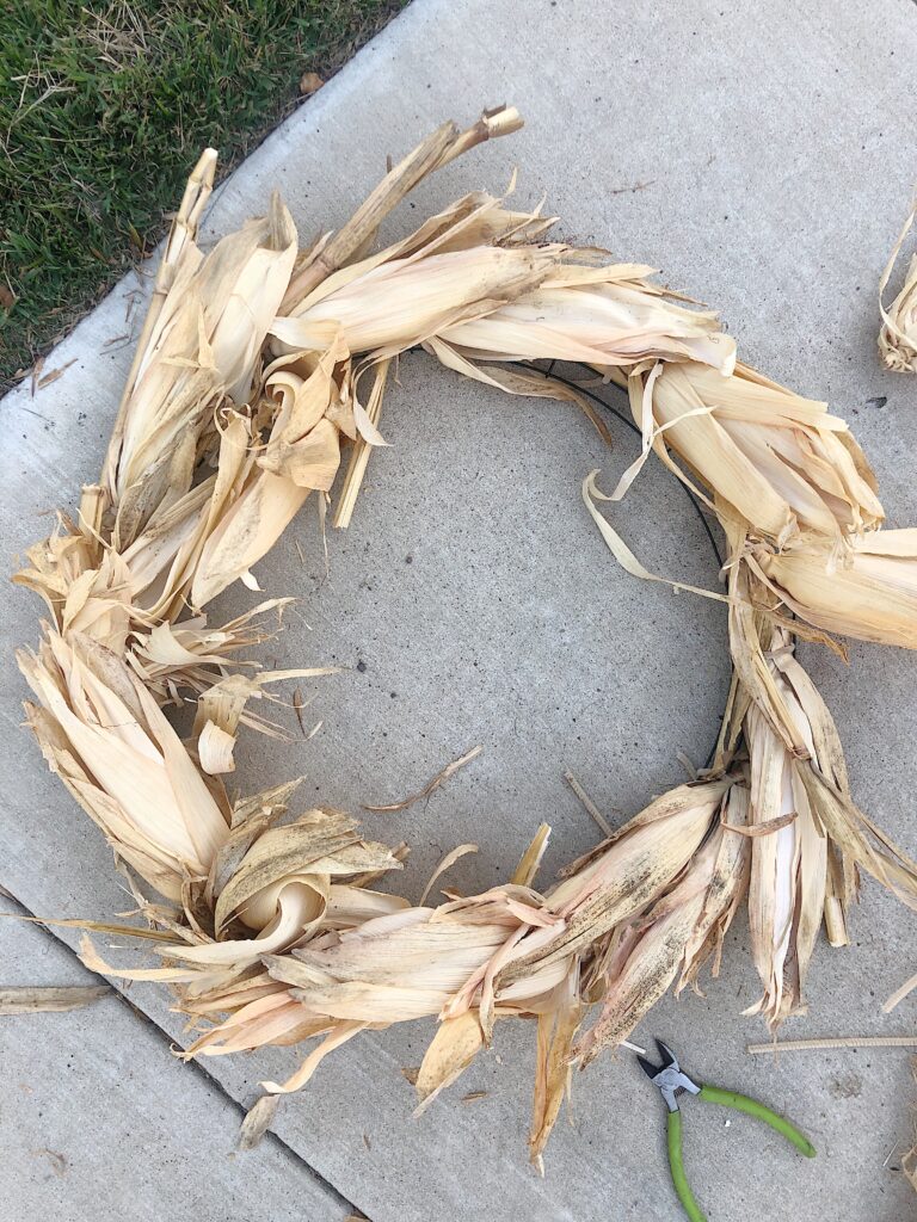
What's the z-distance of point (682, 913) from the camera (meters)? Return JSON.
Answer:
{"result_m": 0.910}
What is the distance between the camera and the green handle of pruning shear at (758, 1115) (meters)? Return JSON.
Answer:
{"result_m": 0.969}
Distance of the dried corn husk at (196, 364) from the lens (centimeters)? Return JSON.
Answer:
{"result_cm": 87.9}
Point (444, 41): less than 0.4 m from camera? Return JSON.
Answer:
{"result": false}
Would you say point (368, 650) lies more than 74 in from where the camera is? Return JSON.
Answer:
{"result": false}
